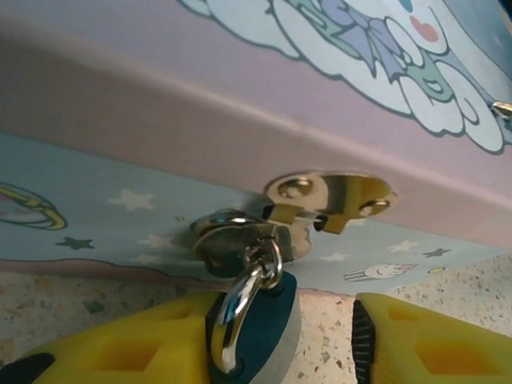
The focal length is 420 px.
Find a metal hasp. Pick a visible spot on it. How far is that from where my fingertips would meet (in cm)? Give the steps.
Where the fingertips would meet: pixel (288, 314), depth ≈ 9.3 cm
Metal hasp: pixel (326, 198), depth ≈ 5.9 cm
Forward = object depth - fingertip depth = 5.9 - 9.3 = -3.4 cm
Right of the fingertips ≈ 0.5 cm
Down from the fingertips ≈ -2.9 cm
Distance = √(forward² + right² + down²) = √((-3.4)² + 0.5² + (-2.9)²) = 4.5 cm
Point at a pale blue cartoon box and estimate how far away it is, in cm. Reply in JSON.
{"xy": [156, 60], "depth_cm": 3.9}
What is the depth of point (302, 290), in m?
0.124
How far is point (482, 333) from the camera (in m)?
0.070
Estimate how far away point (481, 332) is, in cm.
7.0
